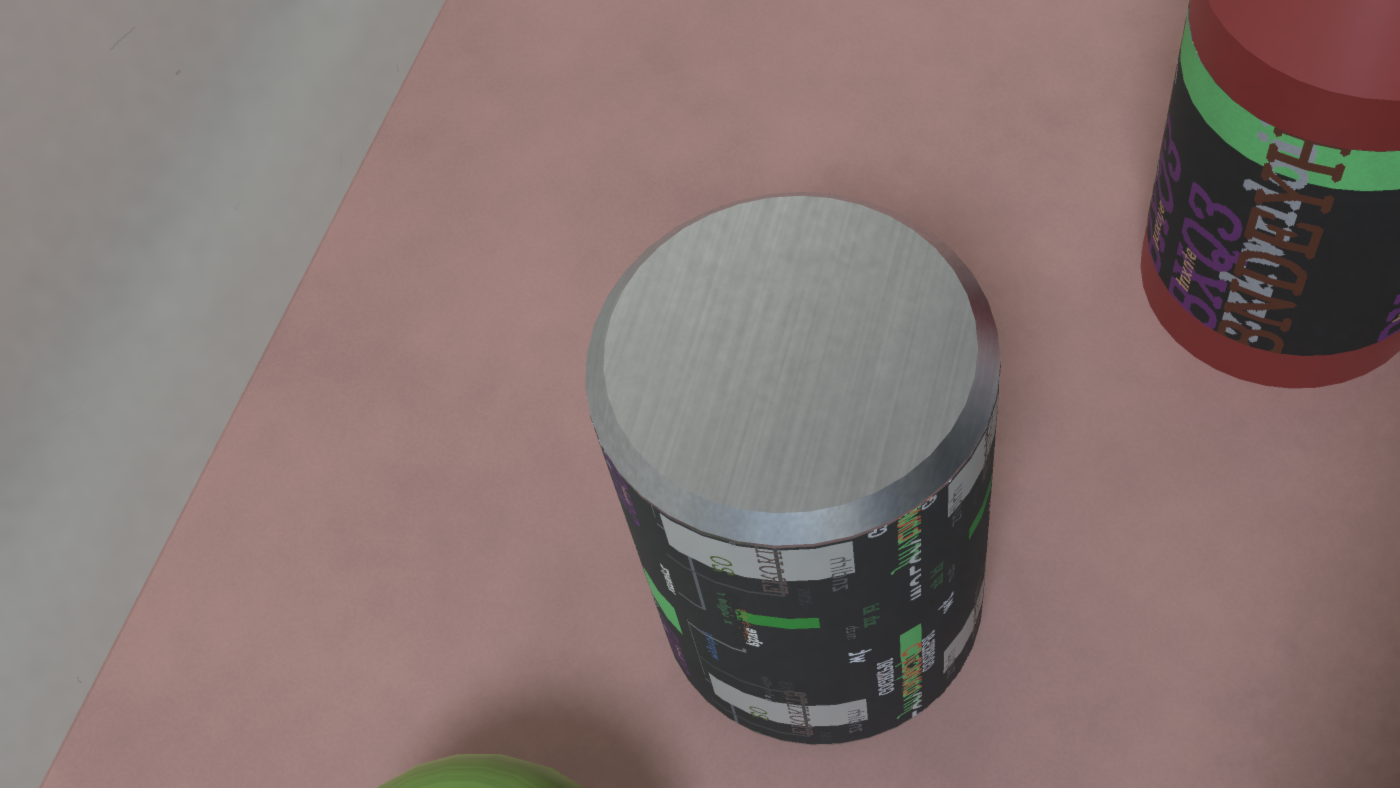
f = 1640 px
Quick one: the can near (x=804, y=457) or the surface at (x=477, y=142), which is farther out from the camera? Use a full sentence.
Of the surface at (x=477, y=142) and the can near (x=804, y=457), the camera is farther from the surface at (x=477, y=142).
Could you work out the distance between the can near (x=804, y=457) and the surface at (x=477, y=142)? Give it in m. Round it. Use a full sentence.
The direct distance between the can near (x=804, y=457) and the surface at (x=477, y=142) works out to 0.22 m.
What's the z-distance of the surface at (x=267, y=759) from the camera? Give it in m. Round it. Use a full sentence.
The distance between the lens and the surface at (x=267, y=759) is 0.38 m.
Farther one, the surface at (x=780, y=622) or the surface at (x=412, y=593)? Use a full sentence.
Measured from the camera, the farther of the surface at (x=780, y=622) and the surface at (x=412, y=593) is the surface at (x=412, y=593).
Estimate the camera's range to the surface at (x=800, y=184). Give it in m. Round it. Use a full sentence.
The surface at (x=800, y=184) lies at roughly 0.45 m from the camera.
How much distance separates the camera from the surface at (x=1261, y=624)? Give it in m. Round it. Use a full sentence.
The depth of the surface at (x=1261, y=624) is 0.37 m.
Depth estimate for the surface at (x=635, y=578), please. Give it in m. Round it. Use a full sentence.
From the lens, the surface at (x=635, y=578) is about 0.39 m away.
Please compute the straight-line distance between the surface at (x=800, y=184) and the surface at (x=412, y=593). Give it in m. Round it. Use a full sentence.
The distance of the surface at (x=800, y=184) from the surface at (x=412, y=593) is about 0.15 m.
